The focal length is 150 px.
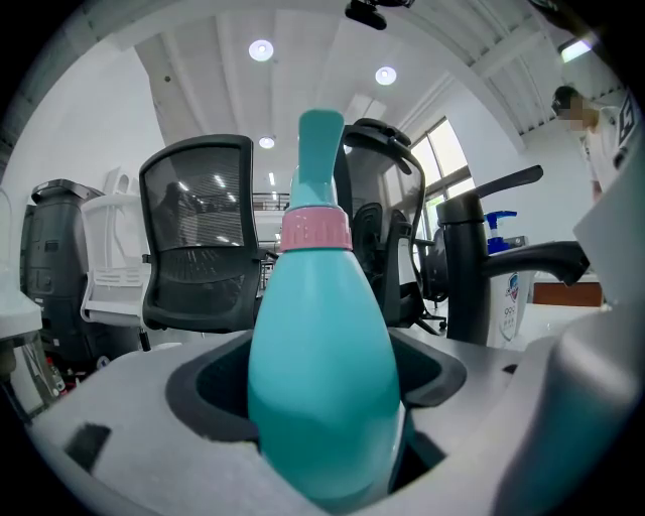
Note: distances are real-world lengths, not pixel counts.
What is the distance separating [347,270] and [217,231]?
48.5 cm

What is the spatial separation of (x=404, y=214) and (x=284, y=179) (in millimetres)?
5878

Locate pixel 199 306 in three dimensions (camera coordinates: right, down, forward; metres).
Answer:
(-0.385, 0.156, 0.385)

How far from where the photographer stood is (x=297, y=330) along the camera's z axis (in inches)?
2.70

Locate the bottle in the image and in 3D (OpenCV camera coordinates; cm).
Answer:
(324, 332), at (0.1, 3.6, 6.8)

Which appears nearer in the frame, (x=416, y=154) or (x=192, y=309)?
(x=192, y=309)

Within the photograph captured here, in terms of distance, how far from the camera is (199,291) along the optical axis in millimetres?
409

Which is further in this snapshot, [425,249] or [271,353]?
[425,249]

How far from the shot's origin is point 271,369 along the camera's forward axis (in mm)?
65

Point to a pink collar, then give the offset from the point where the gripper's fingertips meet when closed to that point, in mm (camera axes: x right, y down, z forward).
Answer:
[314, 229], offset (-12, -69, -26)

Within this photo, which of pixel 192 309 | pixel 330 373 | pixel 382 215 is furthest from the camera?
pixel 382 215

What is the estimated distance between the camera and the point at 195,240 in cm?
41.1

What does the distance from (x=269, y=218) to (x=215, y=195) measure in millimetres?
5518

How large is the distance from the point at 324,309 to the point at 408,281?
49.7 centimetres

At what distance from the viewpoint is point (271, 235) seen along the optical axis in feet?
18.137

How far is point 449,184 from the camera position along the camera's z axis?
10.110 ft

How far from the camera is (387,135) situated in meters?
0.483

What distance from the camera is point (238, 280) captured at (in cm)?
43.5

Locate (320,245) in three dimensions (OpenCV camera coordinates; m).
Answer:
(-0.001, -0.006, 0.083)
